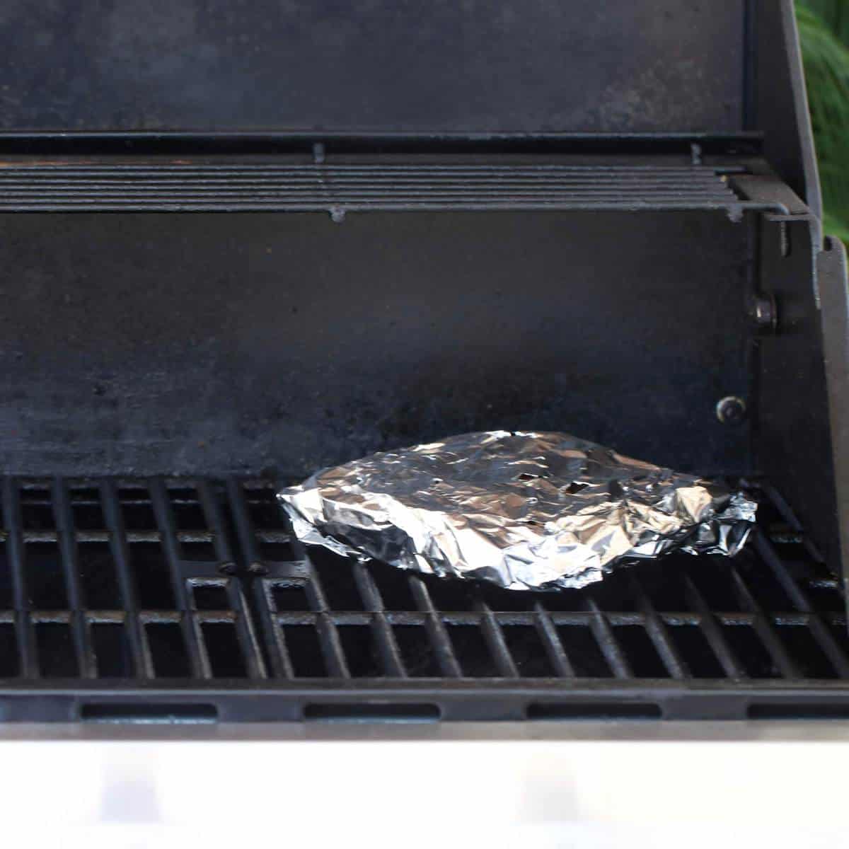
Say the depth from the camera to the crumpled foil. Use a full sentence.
The z-distance from the camera to the crumpled foil is 105.6 centimeters.
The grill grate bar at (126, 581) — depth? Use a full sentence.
Seen from the camera, the grill grate bar at (126, 581) lies at a depth of 101.5 centimeters.
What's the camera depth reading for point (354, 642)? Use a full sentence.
Seen from the camera, point (354, 642) lies at a depth of 101.2 centimeters.
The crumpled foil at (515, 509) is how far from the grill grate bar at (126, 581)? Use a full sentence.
The grill grate bar at (126, 581) and the crumpled foil at (515, 509) sit about 21.9 centimeters from each other.
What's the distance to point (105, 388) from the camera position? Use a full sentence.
The estimated depth of point (105, 388) from the camera is 117.3 centimeters.
